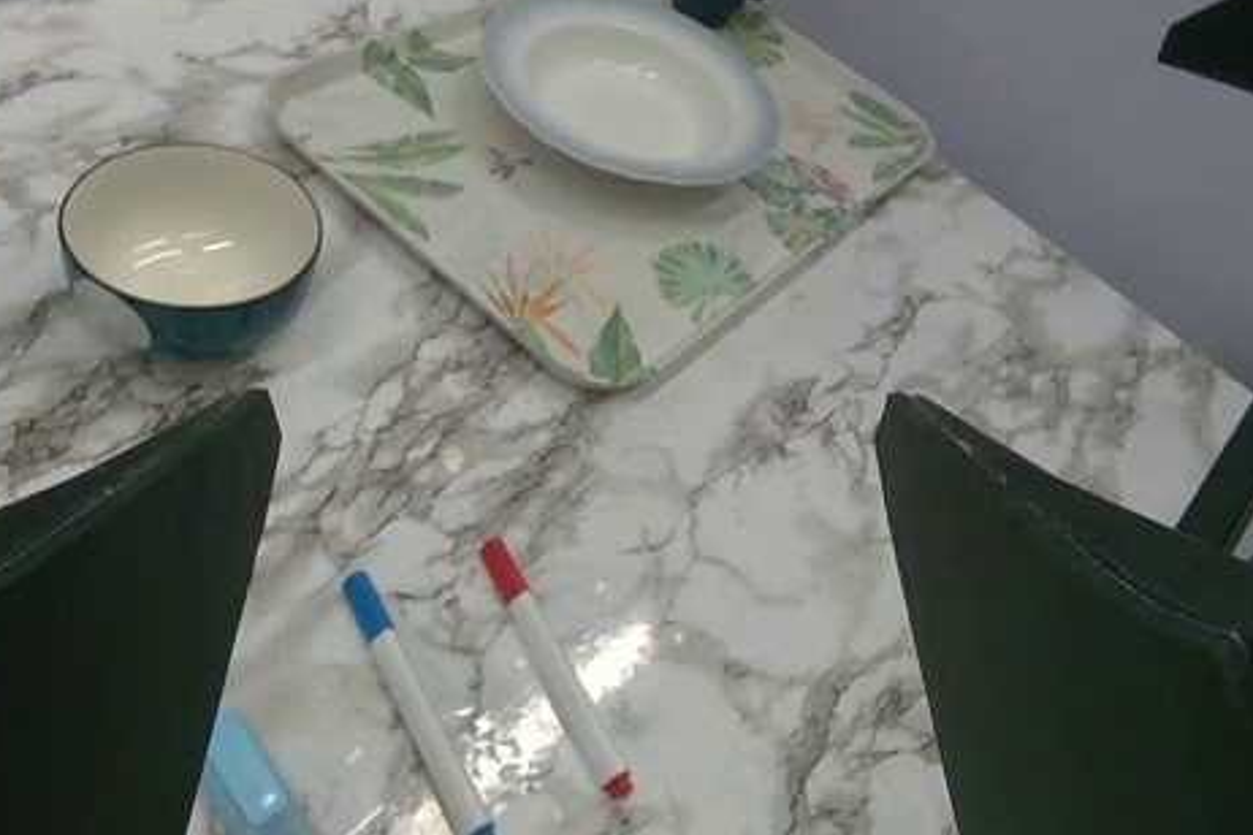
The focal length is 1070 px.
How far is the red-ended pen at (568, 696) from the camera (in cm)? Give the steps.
Physical size: about 12.1 cm
Endpoints: (488, 543), (621, 798)
Size in the image = sqrt((621 - 488)^2 + (798 - 543)^2) = 288 px
Distance = focal length * physical size / size in the image = 1070 * 12.1 / 288 = 45.0 cm
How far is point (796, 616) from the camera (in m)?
0.51
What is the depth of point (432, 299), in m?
0.58
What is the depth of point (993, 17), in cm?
83.7
